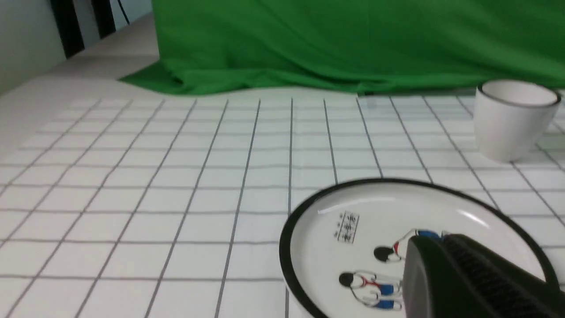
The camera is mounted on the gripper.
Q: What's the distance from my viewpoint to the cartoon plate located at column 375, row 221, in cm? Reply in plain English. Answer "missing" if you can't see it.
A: Somewhere near 33.6 centimeters.
